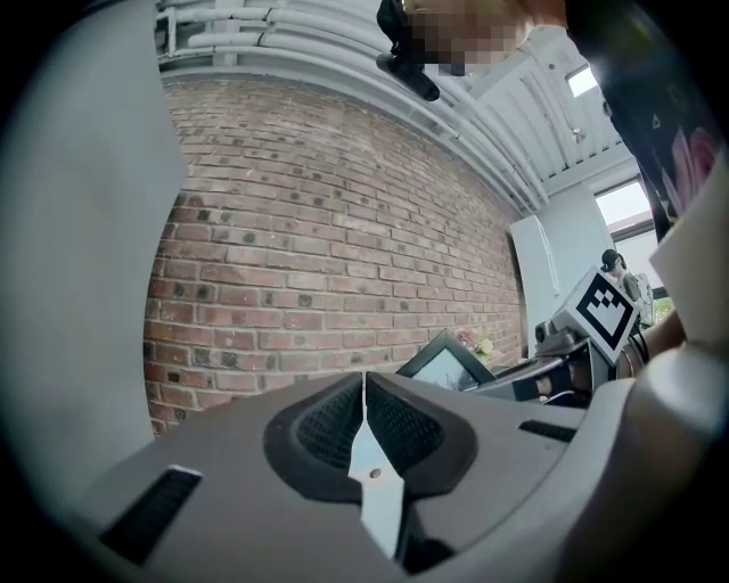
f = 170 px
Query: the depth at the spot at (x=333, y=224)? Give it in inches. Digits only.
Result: 23.8
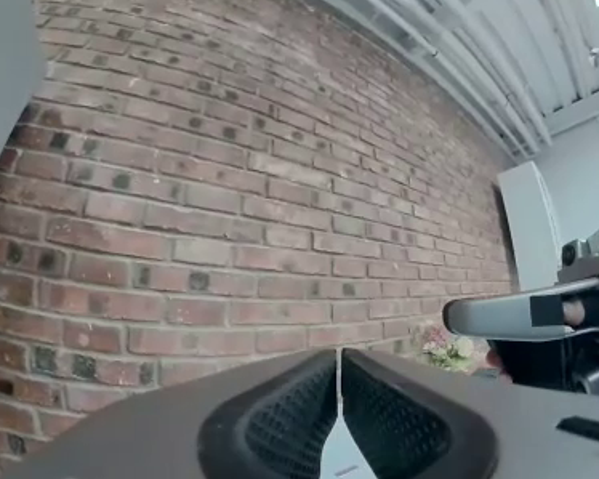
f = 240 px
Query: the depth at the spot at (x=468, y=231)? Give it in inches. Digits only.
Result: 42.4
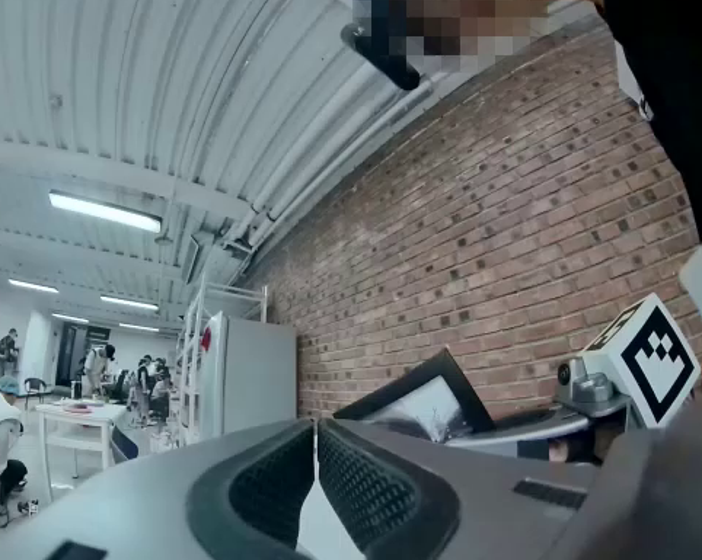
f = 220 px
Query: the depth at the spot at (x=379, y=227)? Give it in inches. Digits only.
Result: 53.6
